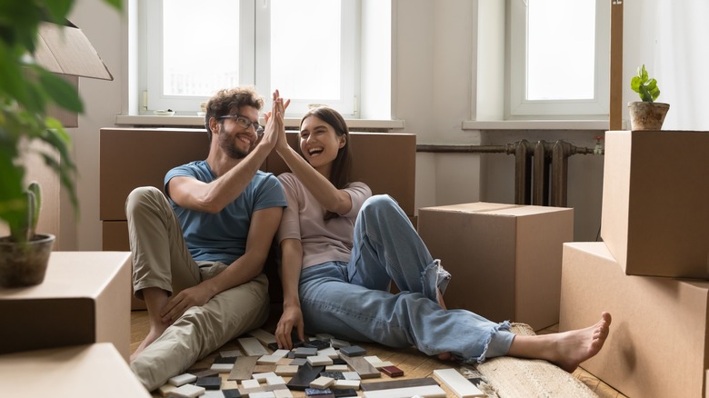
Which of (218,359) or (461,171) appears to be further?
(461,171)

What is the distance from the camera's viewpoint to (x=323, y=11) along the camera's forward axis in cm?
349

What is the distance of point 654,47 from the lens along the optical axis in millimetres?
2783

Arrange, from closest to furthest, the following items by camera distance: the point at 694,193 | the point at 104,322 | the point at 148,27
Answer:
the point at 104,322
the point at 694,193
the point at 148,27

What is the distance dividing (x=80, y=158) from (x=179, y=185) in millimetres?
901

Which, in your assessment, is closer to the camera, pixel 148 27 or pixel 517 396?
pixel 517 396

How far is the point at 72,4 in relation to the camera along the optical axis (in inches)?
11.1

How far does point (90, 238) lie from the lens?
298 cm

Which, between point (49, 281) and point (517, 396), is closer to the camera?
point (49, 281)

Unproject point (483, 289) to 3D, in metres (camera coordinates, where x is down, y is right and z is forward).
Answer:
(0.31, 0.44, 2.36)

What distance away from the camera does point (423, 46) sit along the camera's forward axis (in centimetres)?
334

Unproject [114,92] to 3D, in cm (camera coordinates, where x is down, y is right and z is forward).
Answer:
(-46, -104, 297)

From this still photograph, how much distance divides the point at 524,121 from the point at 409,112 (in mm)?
544

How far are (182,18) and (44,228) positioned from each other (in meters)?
1.77

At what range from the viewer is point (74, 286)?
1118mm

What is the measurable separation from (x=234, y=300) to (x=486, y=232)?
0.88 metres

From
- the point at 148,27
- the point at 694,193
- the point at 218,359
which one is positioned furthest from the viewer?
the point at 148,27

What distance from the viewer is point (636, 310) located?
168 cm

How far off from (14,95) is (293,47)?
3272 mm

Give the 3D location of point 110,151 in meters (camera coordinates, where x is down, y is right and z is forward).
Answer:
(-0.17, -0.89, 2.50)

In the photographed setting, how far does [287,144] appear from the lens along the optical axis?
2350 millimetres

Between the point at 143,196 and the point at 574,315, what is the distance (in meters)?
1.30

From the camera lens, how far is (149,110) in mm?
3289
